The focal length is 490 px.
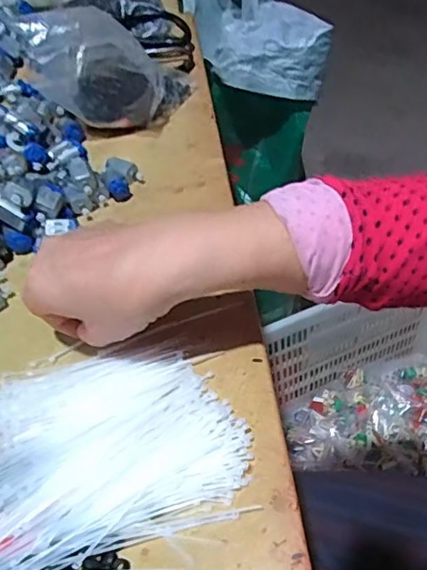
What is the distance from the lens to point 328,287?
12.68 inches

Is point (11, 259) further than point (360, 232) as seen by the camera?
Yes

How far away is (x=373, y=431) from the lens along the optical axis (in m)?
0.94

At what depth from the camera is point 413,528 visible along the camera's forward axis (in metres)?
0.41

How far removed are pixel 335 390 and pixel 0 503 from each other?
2.926 feet

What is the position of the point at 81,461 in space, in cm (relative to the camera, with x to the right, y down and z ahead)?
(-8.2, 11.5, 32.3)

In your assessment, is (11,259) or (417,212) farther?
(11,259)

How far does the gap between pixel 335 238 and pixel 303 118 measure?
0.45 meters

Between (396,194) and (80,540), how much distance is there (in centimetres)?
28.1

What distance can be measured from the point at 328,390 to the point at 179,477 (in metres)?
0.85

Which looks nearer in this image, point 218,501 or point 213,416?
point 218,501

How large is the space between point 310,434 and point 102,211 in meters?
0.69

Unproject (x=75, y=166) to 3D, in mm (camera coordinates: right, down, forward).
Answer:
(-111, -91, 526)

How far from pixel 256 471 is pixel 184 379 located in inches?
3.59

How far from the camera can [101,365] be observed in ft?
1.27

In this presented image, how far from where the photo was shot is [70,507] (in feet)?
0.99

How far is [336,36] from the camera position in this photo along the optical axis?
264.2 cm

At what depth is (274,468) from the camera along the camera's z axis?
0.31m

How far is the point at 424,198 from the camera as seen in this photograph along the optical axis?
307mm

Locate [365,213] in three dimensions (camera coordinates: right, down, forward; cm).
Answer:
(9.4, -4.1, 30.8)

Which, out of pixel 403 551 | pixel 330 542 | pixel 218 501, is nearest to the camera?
pixel 218 501

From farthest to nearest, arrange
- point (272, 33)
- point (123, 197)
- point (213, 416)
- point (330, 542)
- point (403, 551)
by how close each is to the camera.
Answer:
point (272, 33), point (123, 197), point (330, 542), point (403, 551), point (213, 416)

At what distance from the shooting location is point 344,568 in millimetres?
431
